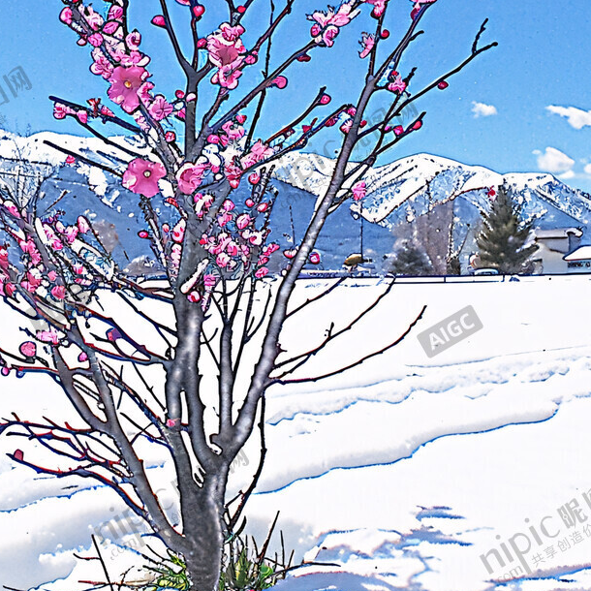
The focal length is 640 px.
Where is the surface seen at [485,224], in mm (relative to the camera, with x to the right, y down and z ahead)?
(13654, -5191, 47239)

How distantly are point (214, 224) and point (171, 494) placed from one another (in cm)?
185

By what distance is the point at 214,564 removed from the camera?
260 cm

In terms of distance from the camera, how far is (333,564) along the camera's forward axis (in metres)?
2.90

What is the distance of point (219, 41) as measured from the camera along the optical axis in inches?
83.9

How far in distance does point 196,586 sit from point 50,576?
86 centimetres

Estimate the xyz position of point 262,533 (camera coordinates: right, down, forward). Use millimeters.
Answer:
(-188, 1289, 3560)

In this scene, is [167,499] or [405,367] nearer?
[167,499]

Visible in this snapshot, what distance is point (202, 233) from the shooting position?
92.4 inches

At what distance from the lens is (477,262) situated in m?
47.9

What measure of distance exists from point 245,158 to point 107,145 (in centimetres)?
54

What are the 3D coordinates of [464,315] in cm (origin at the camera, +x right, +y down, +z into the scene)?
(359, 41, 1407)

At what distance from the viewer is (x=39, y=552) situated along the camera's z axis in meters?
3.16

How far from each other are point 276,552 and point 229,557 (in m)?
0.34

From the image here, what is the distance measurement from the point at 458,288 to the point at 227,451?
75.3ft

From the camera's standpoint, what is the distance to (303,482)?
4103mm

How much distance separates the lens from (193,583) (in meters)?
2.63

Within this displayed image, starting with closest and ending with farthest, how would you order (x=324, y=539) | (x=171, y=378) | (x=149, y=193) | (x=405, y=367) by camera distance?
(x=149, y=193) < (x=171, y=378) < (x=324, y=539) < (x=405, y=367)

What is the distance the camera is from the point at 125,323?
13441mm

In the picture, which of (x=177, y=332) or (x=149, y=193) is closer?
(x=149, y=193)

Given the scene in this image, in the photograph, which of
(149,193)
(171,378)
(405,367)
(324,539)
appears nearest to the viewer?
(149,193)

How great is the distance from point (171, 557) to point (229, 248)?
142cm

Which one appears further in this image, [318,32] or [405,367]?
[405,367]
